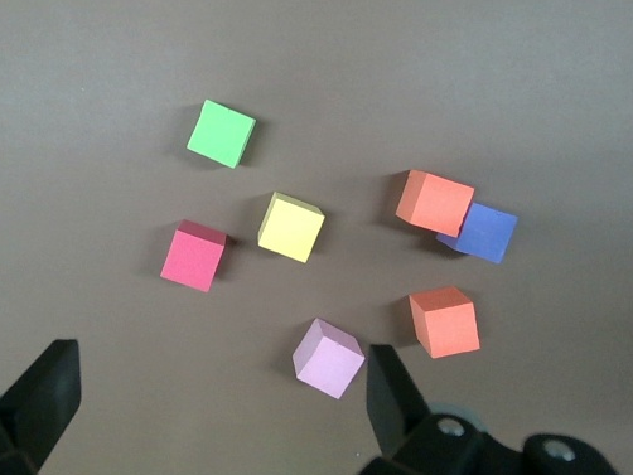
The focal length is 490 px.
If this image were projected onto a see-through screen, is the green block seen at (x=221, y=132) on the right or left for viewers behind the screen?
right
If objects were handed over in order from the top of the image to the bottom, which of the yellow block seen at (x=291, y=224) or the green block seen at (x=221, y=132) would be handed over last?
the yellow block
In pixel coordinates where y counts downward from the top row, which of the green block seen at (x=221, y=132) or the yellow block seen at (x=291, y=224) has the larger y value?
the yellow block
